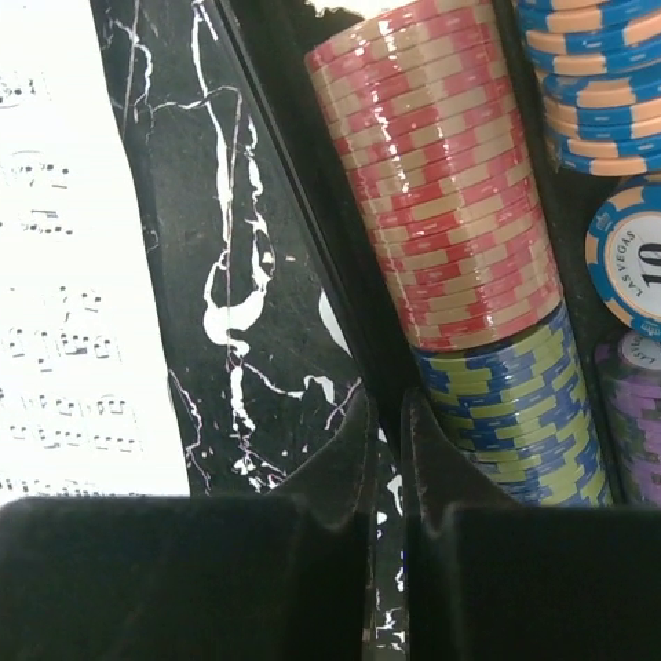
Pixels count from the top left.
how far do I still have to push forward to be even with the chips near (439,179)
0.9 cm
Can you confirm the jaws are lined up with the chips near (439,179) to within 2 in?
no
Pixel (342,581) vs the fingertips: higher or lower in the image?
lower
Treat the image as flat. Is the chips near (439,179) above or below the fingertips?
above
